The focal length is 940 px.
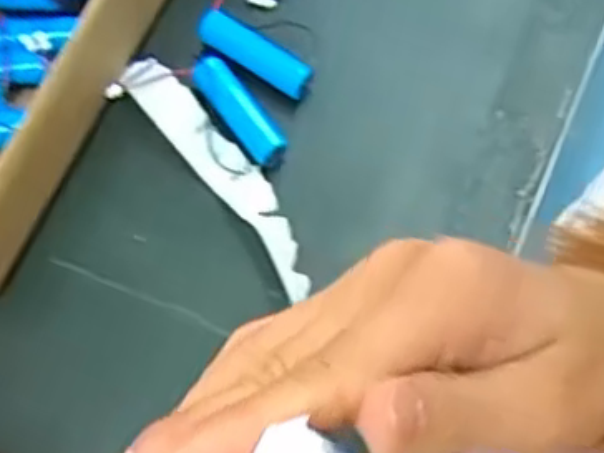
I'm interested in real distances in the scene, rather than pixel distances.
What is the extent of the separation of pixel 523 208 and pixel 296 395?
21.2 centimetres

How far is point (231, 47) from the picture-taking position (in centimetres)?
40.1

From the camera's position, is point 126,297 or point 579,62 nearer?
point 126,297

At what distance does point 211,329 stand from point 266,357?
146 millimetres

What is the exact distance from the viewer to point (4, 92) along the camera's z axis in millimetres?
382

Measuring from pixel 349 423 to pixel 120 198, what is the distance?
20.8cm

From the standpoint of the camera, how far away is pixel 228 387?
0.685 feet

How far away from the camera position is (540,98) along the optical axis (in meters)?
0.40

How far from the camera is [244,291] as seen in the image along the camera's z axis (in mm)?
361

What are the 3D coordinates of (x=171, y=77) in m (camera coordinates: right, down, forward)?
(-0.052, -0.059, 0.390)

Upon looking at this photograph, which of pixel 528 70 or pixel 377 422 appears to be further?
pixel 528 70

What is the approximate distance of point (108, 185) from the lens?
0.37 metres

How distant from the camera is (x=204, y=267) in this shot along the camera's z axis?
0.37m

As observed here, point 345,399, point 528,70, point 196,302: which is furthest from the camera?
point 528,70

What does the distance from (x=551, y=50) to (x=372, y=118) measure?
88mm

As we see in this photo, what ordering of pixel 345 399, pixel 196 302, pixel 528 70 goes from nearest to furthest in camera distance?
pixel 345 399
pixel 196 302
pixel 528 70

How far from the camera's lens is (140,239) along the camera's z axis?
1.211 feet

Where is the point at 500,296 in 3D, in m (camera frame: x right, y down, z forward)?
(0.044, 0.015, 0.205)

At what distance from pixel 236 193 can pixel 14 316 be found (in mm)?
96

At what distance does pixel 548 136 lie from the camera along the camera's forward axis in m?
0.39

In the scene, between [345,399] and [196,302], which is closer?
[345,399]

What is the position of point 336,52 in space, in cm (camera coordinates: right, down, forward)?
(1.5, -7.2, 39.9)

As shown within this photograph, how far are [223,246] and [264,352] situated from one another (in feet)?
0.51
